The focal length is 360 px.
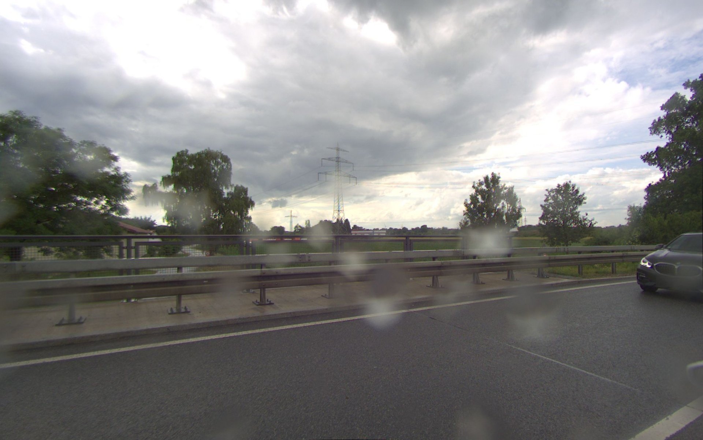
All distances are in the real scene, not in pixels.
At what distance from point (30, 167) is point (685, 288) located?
2536 cm

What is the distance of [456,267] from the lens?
821cm

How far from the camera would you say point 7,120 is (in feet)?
63.9

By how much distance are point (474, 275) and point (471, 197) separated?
3218cm

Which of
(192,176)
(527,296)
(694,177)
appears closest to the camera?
(527,296)

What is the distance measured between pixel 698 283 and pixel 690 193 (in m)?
64.4

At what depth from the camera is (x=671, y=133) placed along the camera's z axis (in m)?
62.0

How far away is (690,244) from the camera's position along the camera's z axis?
812cm

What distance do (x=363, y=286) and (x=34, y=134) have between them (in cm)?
2129

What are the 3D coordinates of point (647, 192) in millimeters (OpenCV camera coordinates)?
(50607, -4988, 62079)

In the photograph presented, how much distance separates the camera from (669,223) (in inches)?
909

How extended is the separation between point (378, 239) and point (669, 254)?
678 centimetres

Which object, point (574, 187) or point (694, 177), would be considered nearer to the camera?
point (574, 187)

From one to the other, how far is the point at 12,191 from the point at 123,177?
17.9 feet

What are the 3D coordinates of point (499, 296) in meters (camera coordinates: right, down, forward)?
(3.02, 1.46, 7.45)

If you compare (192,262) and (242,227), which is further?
(242,227)

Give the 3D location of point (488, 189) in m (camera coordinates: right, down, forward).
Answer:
(14.33, -3.41, 38.32)

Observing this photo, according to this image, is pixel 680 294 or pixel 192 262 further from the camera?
pixel 680 294

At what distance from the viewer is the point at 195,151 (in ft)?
146

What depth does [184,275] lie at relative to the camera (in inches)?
213

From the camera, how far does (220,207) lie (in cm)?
4574

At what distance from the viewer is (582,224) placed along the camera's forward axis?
142 feet

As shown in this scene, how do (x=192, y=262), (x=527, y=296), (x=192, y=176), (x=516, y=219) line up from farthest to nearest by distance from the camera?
1. (x=192, y=176)
2. (x=516, y=219)
3. (x=527, y=296)
4. (x=192, y=262)
